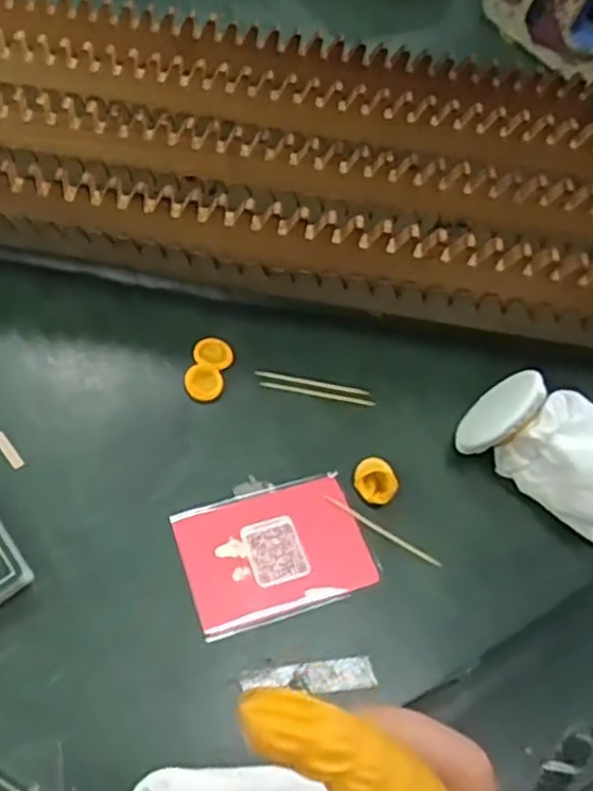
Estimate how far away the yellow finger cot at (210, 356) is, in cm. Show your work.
Edge pixels: (192, 355), (234, 355)
Actual size: about 2.4 cm
Size in pixels = 234 - 192 = 42 px
Focal length: about 720 px
Depth = focal length * actual size / size in pixels = 720 * 2.4 / 42 = 41.1 cm
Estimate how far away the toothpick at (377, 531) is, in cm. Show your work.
Edge pixels: (325, 496), (441, 567)
Actual size: about 6.5 cm
Size in pixels = sqrt((441 - 325)^2 + (567 - 496)^2) = 136 px
Depth = focal length * actual size / size in pixels = 720 * 6.5 / 136 = 34.4 cm
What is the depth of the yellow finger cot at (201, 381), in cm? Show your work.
Edge pixels: (183, 383), (224, 383)
Actual size: about 2.2 cm
Size in pixels = 224 - 183 = 41 px
Depth = focal length * actual size / size in pixels = 720 * 2.2 / 41 = 38.6 cm
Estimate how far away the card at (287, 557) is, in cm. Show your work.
Edge pixels: (186, 580), (358, 523)
Actual size: about 8.5 cm
Size in pixels = sqrt((358 - 186)^2 + (580 - 523)^2) = 181 px
Depth = focal length * actual size / size in pixels = 720 * 8.5 / 181 = 33.8 cm
